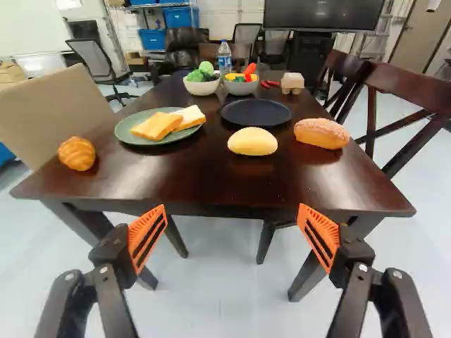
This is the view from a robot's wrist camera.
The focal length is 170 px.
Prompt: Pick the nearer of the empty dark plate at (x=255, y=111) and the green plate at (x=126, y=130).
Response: Closer: the green plate

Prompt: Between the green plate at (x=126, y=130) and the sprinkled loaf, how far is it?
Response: 548 mm

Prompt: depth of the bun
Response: It's roughly 383 mm from the lens.

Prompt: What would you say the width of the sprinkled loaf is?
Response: I'd estimate 71 mm.

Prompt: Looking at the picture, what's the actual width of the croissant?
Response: 88 mm wide.

